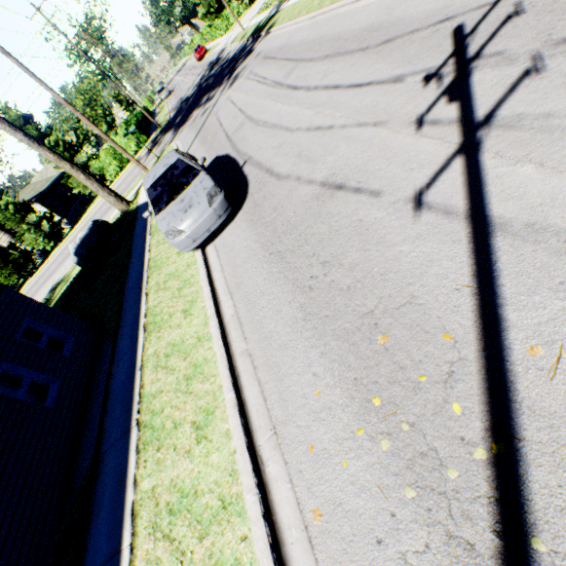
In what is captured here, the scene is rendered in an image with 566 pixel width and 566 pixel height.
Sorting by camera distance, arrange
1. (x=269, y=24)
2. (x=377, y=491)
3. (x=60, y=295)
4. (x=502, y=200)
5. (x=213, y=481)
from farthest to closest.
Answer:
1. (x=269, y=24)
2. (x=60, y=295)
3. (x=213, y=481)
4. (x=502, y=200)
5. (x=377, y=491)

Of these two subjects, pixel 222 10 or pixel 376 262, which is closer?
pixel 376 262

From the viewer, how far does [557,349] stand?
7.92 ft

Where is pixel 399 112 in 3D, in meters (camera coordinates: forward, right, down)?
(5.49, 2.04, -2.97)

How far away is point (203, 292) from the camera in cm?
637

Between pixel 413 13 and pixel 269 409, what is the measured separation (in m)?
9.20

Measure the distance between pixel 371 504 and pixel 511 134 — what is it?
4.23m

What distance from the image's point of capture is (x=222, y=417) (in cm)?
412

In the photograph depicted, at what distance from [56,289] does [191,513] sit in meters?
20.9

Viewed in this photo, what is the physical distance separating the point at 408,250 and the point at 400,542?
9.22 ft

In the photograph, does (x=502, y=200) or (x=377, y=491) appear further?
(x=502, y=200)

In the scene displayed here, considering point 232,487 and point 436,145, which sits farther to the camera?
point 436,145

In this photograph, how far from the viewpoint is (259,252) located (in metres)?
6.01

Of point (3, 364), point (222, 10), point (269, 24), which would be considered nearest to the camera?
point (3, 364)

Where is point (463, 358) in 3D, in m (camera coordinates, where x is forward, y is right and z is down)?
(2.78, 1.59, 0.67)

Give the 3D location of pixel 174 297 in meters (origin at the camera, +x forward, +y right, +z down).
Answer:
(7.14, -2.50, 0.34)

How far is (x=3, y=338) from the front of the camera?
9.19 meters

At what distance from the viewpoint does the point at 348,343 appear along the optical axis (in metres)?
3.63

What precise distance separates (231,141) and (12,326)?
9587 mm

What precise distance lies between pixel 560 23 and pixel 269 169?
17.9 ft

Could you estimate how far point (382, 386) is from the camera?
3113mm

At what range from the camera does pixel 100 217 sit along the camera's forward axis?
2455cm

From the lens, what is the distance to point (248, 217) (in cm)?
716
